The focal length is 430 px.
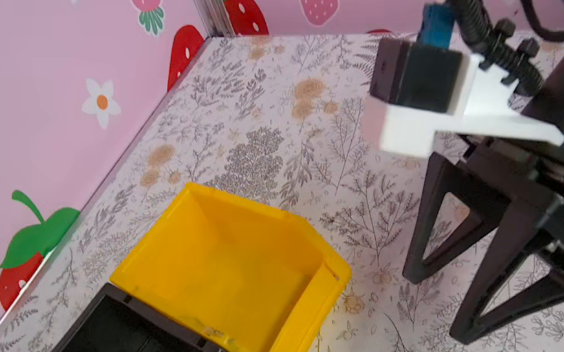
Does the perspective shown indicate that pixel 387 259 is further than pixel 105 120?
No

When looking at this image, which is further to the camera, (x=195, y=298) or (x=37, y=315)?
(x=37, y=315)

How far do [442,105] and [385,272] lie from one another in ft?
0.776

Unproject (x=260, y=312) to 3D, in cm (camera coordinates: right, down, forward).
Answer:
(-2.0, 12.4, 40.2)

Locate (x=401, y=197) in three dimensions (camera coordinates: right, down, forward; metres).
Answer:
(0.123, 0.024, 0.441)

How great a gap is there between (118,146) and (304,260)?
387mm

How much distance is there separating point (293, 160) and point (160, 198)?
176 mm

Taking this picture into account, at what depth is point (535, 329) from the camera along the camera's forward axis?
31.6 centimetres

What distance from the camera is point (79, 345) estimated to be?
364 mm

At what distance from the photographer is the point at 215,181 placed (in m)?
0.549

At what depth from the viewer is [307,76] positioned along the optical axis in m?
0.631

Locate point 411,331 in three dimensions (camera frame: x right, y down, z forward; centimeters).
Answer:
(11.0, 12.5, 34.6)

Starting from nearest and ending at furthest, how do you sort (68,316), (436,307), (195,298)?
1. (436,307)
2. (195,298)
3. (68,316)

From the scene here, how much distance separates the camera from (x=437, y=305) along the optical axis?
353 mm

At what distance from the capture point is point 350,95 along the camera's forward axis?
0.573 meters

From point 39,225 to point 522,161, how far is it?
0.549m

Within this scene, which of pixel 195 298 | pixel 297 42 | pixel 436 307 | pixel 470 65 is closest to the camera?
pixel 470 65

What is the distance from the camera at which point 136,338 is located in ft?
1.339

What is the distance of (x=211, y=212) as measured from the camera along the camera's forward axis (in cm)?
44.1

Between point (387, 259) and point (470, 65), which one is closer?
point (470, 65)

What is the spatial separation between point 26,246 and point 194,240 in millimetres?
242

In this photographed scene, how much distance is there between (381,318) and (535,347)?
4.78 inches

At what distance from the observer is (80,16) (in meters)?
0.614
